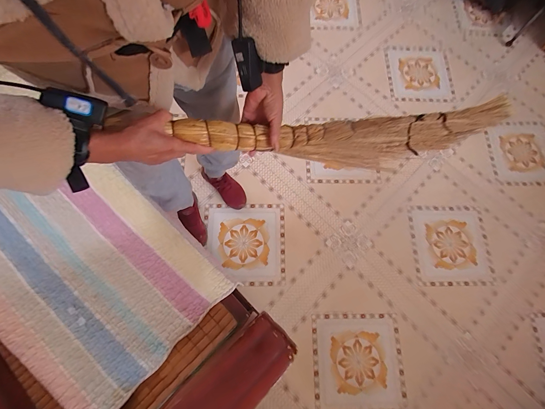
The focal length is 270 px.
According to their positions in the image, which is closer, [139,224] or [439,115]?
[439,115]

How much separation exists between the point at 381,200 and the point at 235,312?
75.5cm

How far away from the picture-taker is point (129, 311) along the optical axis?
68.8 cm

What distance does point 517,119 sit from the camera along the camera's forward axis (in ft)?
3.95

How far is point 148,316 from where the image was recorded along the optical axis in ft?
2.24

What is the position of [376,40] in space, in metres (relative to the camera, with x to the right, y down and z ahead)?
(0.489, -0.773, 1.277)

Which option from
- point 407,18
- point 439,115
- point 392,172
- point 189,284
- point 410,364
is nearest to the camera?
point 439,115

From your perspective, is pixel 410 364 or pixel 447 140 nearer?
pixel 447 140

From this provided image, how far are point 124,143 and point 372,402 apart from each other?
107.7 cm

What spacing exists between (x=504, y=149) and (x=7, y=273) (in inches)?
71.63

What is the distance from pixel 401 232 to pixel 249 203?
2.034 ft

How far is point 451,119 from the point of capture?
492 mm

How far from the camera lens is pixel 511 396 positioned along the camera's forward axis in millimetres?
954

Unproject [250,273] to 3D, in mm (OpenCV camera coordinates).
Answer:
(-82, 259, 1013)

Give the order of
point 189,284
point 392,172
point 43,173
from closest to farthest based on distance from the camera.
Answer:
point 43,173
point 189,284
point 392,172

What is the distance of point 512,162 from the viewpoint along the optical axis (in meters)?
1.18

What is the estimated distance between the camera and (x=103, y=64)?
362 mm

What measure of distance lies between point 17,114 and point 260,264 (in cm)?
82.0

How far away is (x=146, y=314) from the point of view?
684mm

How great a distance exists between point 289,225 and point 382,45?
97.3cm

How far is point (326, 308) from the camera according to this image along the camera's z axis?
1.00 meters

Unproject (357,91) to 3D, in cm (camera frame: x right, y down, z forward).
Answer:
(38.5, -50.8, 122.4)
